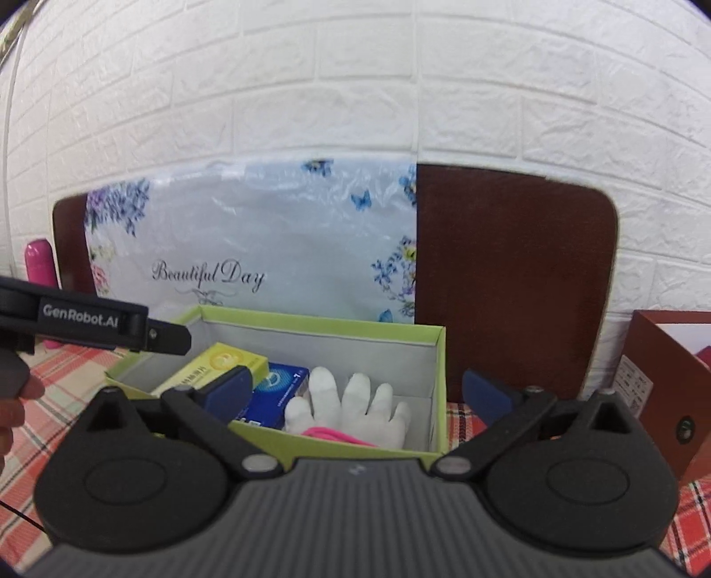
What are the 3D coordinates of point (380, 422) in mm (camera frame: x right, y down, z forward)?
(21, 118, 274)

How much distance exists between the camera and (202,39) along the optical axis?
291 millimetres

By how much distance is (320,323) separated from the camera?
32.6 cm

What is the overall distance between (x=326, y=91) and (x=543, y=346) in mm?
343

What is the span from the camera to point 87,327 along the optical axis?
0.10 meters

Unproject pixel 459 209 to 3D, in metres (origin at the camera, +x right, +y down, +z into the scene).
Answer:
(0.093, -0.071, 0.283)

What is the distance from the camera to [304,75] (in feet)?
0.95

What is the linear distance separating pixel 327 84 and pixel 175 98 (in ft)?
0.67

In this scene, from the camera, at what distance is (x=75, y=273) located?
0.42m

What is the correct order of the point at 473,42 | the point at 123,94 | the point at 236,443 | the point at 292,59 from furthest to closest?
the point at 123,94 > the point at 292,59 > the point at 473,42 > the point at 236,443

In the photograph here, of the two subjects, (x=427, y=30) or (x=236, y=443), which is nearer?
(x=236, y=443)

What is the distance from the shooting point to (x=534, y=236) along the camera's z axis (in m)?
0.27

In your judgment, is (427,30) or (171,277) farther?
(171,277)

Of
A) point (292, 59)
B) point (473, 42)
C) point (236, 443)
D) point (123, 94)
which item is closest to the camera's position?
point (236, 443)

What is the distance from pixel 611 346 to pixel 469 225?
0.795 ft

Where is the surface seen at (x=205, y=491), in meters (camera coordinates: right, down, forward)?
(-0.026, 0.035, 0.045)

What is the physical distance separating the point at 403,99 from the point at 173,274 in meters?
0.33

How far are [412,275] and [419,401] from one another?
130mm

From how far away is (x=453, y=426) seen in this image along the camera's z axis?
11.54 inches

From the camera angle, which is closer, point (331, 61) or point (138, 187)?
point (331, 61)

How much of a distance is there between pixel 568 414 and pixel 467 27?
1.133 feet

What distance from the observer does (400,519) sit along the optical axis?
4.3 cm

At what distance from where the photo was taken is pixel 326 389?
29.8 cm
